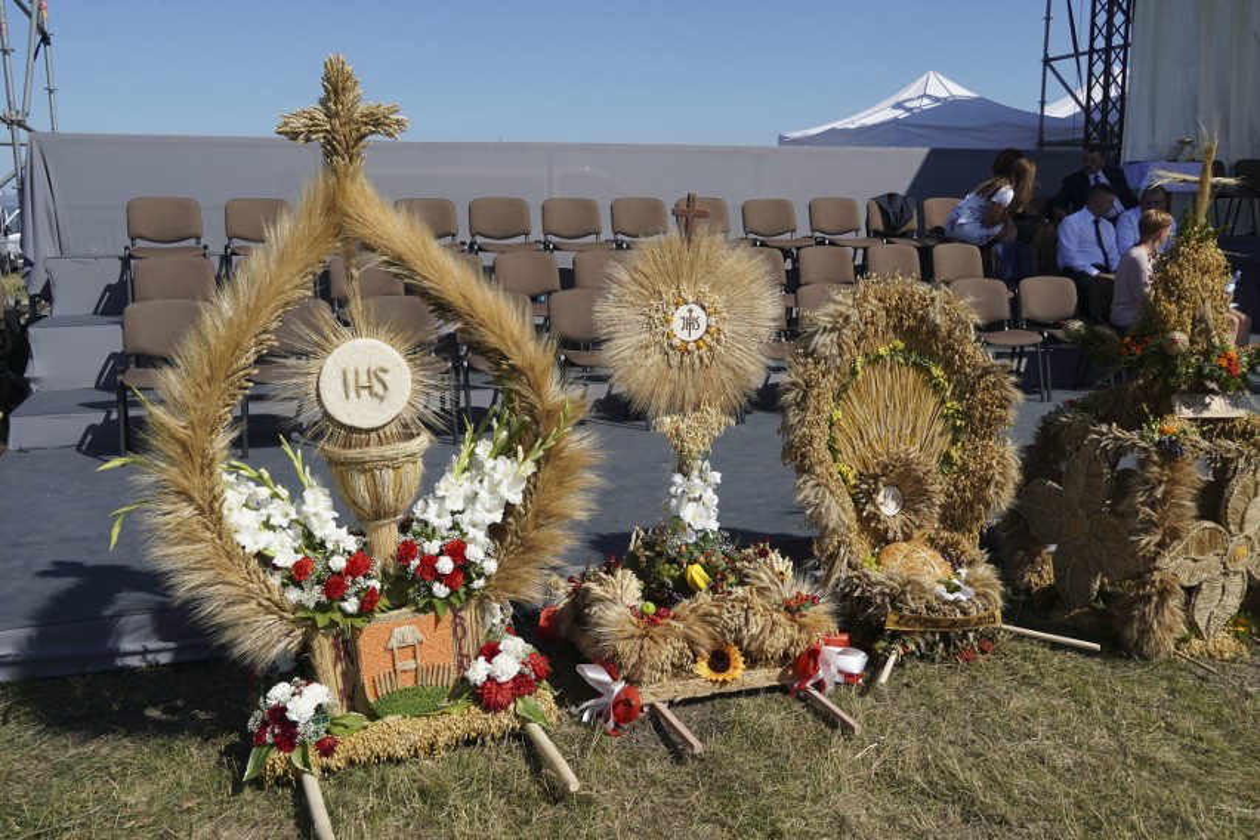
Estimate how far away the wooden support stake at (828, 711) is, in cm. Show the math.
Endpoints: (804, 690), (860, 734)
Real span ≈ 22.5 cm
Apparent span = √((860 − 804)² + (734 − 690)²) = 71 px
Focal length ≈ 1070 px
Distance from the camera = focal length × real span ÷ apparent span = 1070 × 22.5 ÷ 71 = 339.1 cm
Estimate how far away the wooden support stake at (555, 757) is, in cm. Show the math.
Endpoints: (527, 722), (576, 793)
Real span ≈ 24.0 cm
Apparent span = √((576 − 527)² + (793 − 722)²) = 86 px
Distance from the camera = focal length × real span ÷ apparent span = 1070 × 24.0 ÷ 86 = 298.6 cm
